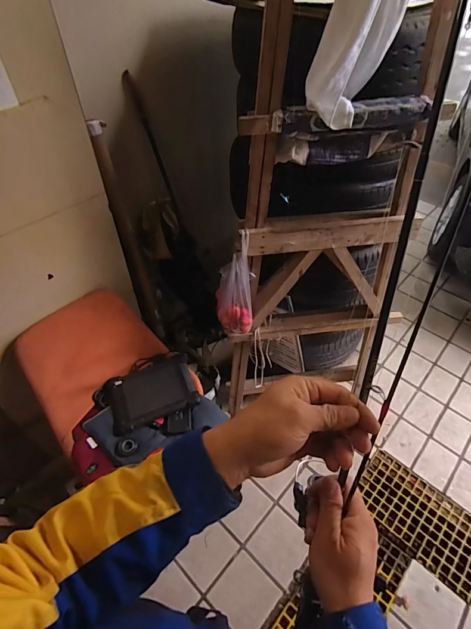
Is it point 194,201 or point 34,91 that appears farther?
point 194,201

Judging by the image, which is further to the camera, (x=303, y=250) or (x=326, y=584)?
(x=303, y=250)

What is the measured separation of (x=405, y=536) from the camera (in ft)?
4.63

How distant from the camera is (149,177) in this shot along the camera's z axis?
4.408ft

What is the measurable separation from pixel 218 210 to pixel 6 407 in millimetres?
1176

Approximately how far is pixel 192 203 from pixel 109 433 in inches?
38.01

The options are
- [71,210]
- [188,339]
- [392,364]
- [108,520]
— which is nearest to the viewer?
[108,520]

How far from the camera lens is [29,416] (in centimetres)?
144.0

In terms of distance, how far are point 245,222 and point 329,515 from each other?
2.901ft

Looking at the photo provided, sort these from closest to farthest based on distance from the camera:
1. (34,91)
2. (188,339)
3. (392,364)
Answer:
(34,91), (188,339), (392,364)

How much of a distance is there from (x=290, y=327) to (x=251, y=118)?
722 mm

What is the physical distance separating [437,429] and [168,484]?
175.0 centimetres

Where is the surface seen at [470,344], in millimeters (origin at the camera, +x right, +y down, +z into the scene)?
(1356, 170, 2040)

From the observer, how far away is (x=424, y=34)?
2.958 feet

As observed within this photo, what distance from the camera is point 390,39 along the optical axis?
81.1 centimetres

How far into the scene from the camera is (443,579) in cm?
131.8

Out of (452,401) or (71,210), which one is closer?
(71,210)

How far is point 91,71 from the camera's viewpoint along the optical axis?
96.8cm

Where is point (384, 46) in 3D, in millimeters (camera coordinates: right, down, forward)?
(348, -624, 825)

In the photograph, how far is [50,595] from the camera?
29.3cm

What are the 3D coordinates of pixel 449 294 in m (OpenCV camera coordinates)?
(1.409, -0.131, 2.326)

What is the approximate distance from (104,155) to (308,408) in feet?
3.65

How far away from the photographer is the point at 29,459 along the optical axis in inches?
59.92
